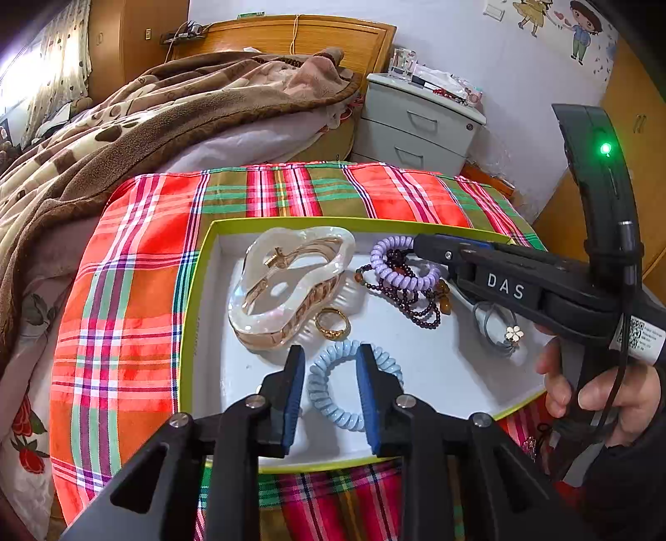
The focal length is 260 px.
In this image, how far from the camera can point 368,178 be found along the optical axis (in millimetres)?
269

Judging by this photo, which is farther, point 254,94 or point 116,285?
point 254,94

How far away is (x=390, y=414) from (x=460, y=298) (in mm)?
150

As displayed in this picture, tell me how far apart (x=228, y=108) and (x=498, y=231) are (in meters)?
0.514

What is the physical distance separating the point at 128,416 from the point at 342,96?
75.6 cm

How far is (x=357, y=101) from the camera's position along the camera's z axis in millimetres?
718

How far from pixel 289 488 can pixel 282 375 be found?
2.73 inches

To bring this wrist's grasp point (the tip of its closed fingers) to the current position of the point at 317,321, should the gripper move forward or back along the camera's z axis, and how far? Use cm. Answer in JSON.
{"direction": "forward", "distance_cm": 2.8}

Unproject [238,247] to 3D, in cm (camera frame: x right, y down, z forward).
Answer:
(-6.6, -2.8, 17.9)

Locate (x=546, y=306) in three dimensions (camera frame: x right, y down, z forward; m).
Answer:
(0.085, 0.008, 0.073)

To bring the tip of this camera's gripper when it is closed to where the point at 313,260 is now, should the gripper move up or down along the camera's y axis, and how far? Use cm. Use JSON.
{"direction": "up", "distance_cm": 5.4}

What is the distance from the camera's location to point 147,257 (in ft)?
0.542

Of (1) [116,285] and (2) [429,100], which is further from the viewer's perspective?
(2) [429,100]

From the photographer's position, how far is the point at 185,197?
0.210 metres

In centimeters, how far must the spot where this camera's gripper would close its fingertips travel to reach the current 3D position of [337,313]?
4.0

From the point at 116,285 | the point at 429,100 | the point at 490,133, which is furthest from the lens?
the point at 490,133

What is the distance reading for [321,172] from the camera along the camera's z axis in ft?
0.871

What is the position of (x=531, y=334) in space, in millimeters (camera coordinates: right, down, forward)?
(192, 46, 184)

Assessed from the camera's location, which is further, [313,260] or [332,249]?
[313,260]

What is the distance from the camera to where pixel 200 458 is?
2.43 inches

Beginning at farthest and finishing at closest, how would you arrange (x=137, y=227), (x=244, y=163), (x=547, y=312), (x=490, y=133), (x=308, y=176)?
1. (x=490, y=133)
2. (x=244, y=163)
3. (x=308, y=176)
4. (x=137, y=227)
5. (x=547, y=312)

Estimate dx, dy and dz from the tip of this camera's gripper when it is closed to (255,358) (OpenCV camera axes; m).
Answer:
(-0.043, 0.007, 0.011)

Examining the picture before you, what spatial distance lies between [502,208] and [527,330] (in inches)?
9.10

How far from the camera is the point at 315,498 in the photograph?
9.9 cm

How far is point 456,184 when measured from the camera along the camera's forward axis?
12.73 inches

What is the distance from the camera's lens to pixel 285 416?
7.6cm
